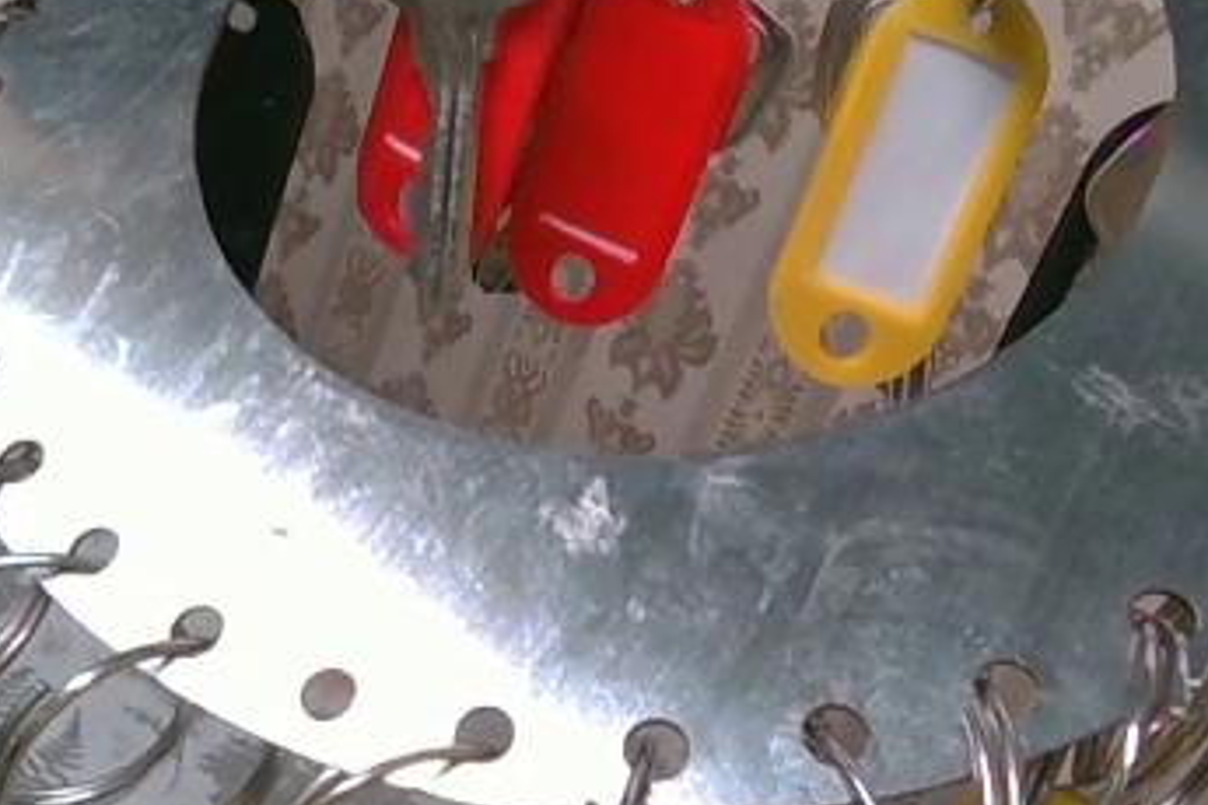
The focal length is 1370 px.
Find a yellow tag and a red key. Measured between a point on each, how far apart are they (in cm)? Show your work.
Yellow tag: at (940, 103), depth ≈ 15.4 cm
Red key: at (653, 78), depth ≈ 16.1 cm
Offset in the image plane ≈ 3.2 cm
Depth offset = 16.1 - 15.4 = 0.7 cm
Total distance = sqrt(offset in the image plane^2 + depth offset^2) = sqrt(3.2^2 + 0.7^2) = 3.3 cm
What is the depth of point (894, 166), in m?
0.16
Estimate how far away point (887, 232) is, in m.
0.16
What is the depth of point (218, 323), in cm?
11.0
